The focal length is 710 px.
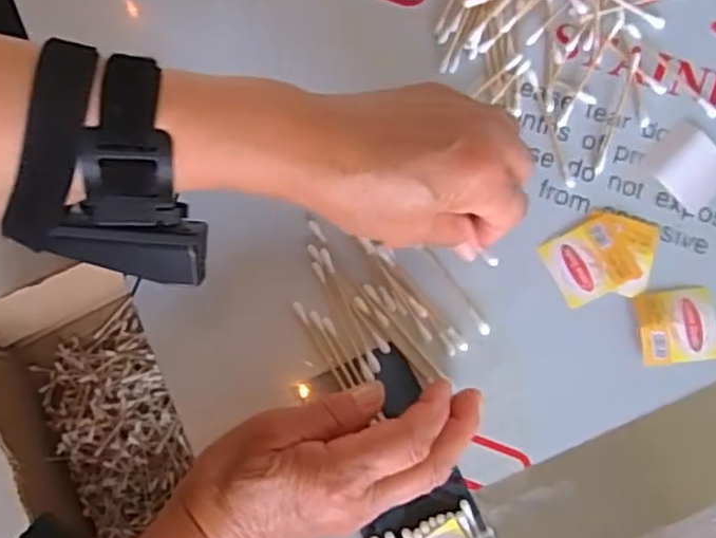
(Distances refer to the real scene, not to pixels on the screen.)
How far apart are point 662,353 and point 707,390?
30mm

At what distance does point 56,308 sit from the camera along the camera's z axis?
754mm

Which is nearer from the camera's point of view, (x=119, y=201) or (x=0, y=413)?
(x=119, y=201)

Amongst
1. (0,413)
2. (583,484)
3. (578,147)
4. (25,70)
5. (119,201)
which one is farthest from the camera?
(0,413)

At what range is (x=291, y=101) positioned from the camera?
12.20 inches

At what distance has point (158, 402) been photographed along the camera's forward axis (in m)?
0.776

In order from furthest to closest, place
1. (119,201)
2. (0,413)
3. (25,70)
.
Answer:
1. (0,413)
2. (119,201)
3. (25,70)

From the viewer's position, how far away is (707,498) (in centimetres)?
36.0

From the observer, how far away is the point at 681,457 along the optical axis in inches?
14.41

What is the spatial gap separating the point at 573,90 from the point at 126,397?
0.574 meters

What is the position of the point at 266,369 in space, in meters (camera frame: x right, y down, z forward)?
(-0.050, 0.055, 0.382)

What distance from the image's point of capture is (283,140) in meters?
0.299

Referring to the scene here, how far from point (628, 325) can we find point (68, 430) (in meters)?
0.611

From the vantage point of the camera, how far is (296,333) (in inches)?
15.17

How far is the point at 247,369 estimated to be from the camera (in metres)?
0.381

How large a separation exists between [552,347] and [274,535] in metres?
0.179

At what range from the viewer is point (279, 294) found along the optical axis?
1.274 ft

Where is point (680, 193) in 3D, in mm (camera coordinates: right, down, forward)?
(180, -41, 405)

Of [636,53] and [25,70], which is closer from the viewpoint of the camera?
[25,70]

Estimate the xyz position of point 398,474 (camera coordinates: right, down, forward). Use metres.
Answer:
(0.018, 0.094, 0.317)

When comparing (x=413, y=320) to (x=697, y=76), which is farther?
(x=697, y=76)

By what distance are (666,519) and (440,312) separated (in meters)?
0.157

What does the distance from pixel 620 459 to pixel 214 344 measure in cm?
22.4
